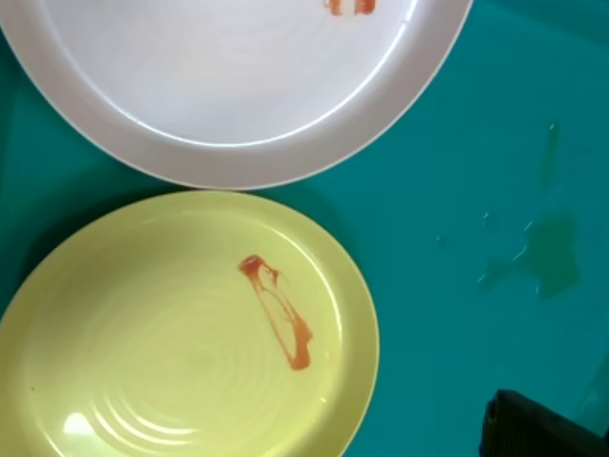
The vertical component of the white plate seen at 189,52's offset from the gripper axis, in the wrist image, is 1.8 inches up.
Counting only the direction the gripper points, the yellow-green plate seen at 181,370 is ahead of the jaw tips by 5.2 inches.
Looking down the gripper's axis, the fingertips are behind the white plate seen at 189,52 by 6.0 inches.
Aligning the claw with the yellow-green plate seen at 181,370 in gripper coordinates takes 1.0 inches to the left and 4.2 inches down.
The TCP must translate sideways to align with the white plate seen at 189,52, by 0.7 inches to the left.
